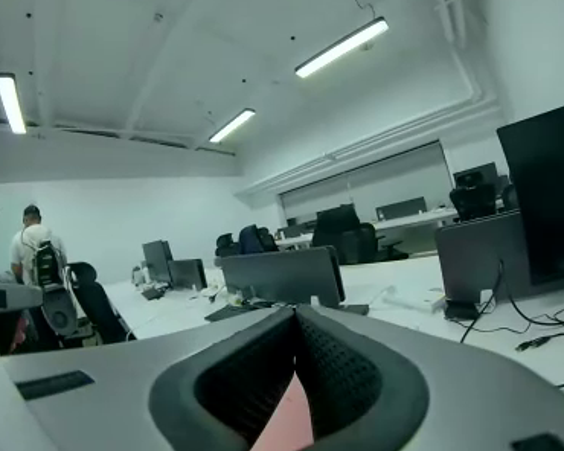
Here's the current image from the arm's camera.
**Question:** How far into the scene is the spot at pixel (89, 143), counting from the camera?
**Answer:** Around 3.3 m.

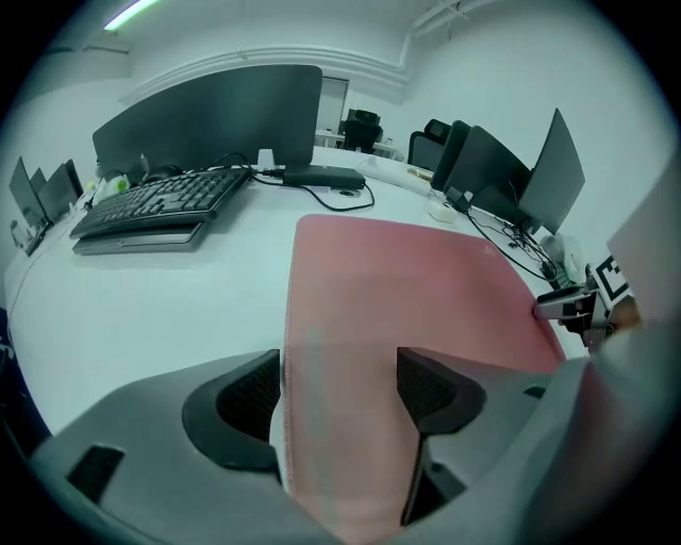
**Question:** How far into the scene is the spot at pixel (383, 393), counting from the camera?
**Answer:** Around 0.1 m.

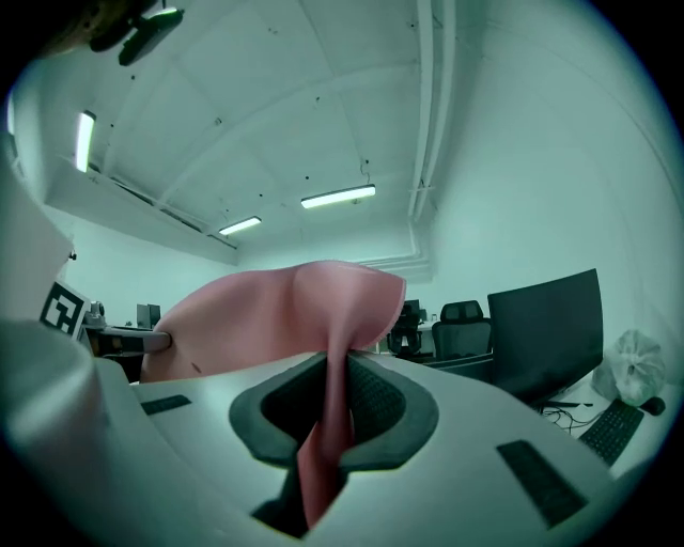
**Question:** How far into the scene is the spot at pixel (243, 266), counting from the camera?
**Answer:** Around 4.5 m.

